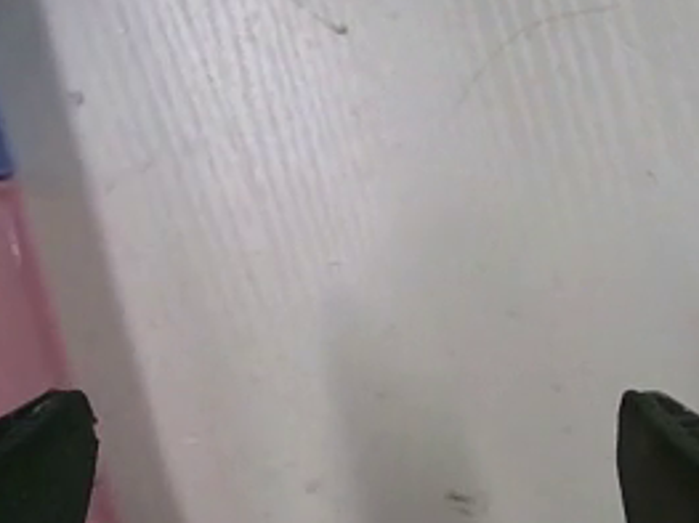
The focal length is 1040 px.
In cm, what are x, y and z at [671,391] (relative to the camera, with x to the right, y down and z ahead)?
(7.1, 2.9, 22.5)

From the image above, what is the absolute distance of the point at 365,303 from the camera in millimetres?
235

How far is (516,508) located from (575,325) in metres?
0.044

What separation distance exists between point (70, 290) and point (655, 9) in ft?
0.478

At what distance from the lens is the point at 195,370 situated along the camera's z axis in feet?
0.798

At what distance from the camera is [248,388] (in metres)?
0.241

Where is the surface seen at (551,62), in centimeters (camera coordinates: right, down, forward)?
(4.3, -4.3, 22.4)

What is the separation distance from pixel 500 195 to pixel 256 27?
6.6 centimetres

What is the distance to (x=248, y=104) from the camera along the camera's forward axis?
0.773 ft

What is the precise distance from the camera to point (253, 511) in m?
0.244

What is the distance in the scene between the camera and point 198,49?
0.776 feet

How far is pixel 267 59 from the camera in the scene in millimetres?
234

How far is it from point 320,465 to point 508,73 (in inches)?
3.87

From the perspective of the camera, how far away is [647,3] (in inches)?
8.63

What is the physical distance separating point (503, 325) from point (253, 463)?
0.219 feet

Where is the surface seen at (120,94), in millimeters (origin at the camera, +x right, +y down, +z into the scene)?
(-52, -38, 240)

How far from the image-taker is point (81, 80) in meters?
0.242

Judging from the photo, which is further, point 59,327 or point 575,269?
point 59,327

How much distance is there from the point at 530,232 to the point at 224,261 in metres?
0.069
